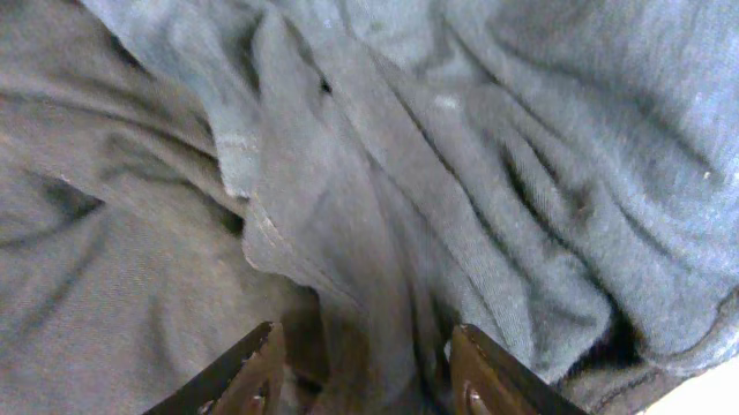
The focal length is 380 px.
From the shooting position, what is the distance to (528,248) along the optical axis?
93 millimetres

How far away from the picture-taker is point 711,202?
0.09 metres

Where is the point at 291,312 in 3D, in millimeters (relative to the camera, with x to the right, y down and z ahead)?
(-21, 31, 107)

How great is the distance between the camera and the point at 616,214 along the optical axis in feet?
0.29

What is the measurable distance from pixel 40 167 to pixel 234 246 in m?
0.06

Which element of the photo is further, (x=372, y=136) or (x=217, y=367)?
(x=372, y=136)

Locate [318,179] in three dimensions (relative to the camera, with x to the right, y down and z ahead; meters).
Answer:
(-0.012, -0.007, 0.095)

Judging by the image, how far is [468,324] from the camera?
91mm

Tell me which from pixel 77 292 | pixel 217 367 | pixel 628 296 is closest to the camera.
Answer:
pixel 217 367

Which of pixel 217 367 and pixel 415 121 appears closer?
pixel 217 367

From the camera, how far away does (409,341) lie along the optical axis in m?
0.10

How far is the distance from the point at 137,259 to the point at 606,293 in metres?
0.13

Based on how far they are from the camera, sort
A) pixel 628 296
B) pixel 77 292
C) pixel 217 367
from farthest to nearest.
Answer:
pixel 77 292
pixel 628 296
pixel 217 367

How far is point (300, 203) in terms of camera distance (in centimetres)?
9.4

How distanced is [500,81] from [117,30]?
0.340 ft

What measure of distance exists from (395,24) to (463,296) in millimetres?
78

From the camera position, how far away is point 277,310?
0.11 meters

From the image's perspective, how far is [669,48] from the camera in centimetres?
7.7

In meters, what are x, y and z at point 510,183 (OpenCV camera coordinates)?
(0.037, -0.006, 0.096)

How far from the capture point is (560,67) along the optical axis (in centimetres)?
9.2

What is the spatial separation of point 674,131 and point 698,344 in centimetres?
5.4

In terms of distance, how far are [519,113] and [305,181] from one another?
0.06 m
